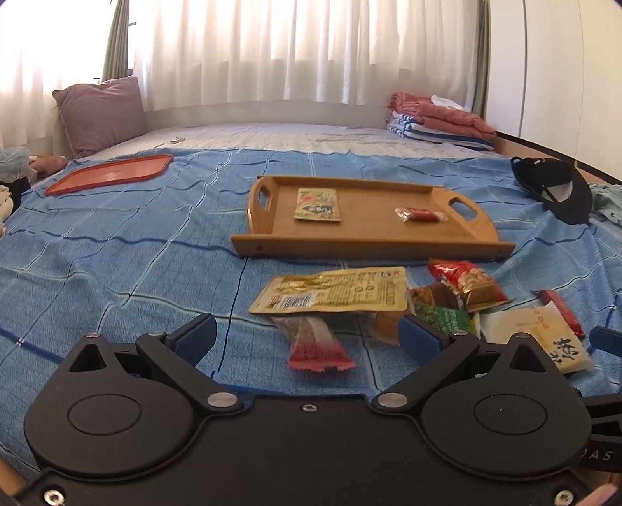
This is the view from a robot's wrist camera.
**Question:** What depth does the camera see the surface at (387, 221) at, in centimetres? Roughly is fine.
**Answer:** About 42 centimetres from the camera.

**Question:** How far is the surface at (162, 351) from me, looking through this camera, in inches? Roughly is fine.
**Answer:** I'd say 3 inches.

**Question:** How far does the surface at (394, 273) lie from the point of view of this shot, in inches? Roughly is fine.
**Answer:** 10 inches, roughly.

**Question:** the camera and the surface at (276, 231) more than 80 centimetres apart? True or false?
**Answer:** false

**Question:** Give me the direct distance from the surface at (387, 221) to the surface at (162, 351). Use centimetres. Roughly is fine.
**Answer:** They're about 38 centimetres apart.

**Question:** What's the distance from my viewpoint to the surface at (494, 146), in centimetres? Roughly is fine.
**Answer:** 138 centimetres or so.

